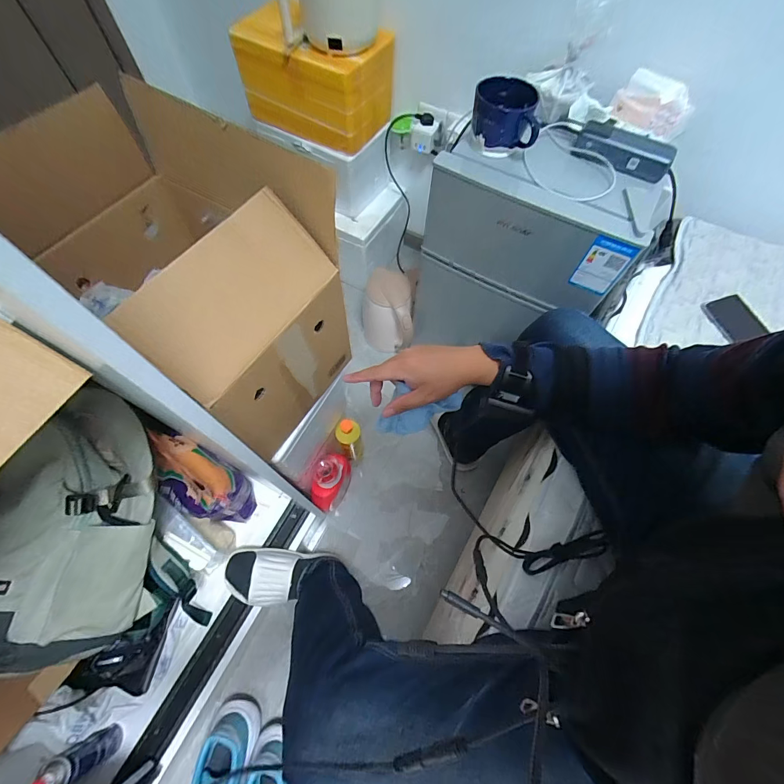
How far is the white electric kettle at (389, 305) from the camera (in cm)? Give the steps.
Endpoints: (390, 268), (385, 353)
True size ≈ 26.2 cm
Apparent size = sqrt((390 - 385)^2 + (353 - 268)^2) = 85 px
Focal length ≈ 360 px
Distance = focal length * true size / apparent size = 360 * 26.2 / 85 = 111.0 cm
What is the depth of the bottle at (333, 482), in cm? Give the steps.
Endpoints: (339, 453), (320, 510)
True size ≈ 15.0 cm
Apparent size = sqrt((339 - 320)^2 + (510 - 453)^2) = 60 px
Distance = focal length * true size / apparent size = 360 * 15.0 / 60 = 90.0 cm
